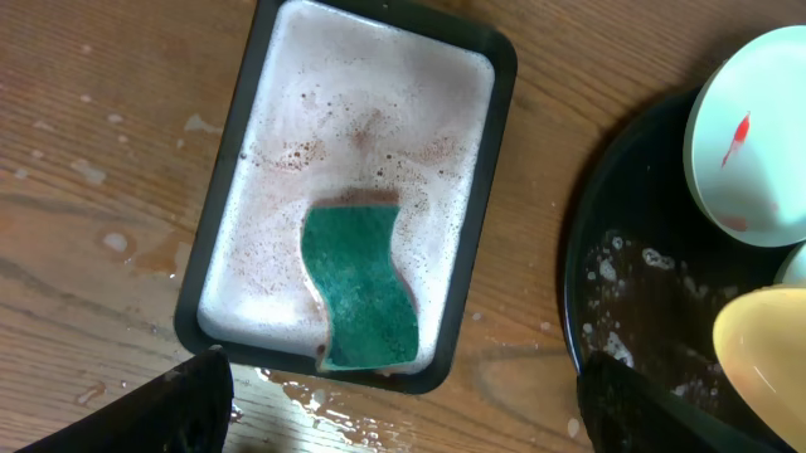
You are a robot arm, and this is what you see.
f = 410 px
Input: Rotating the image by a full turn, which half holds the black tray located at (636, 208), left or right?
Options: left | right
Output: right
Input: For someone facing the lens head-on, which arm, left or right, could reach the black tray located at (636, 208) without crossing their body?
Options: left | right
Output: left
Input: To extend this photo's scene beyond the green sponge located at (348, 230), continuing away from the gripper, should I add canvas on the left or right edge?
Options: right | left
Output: left
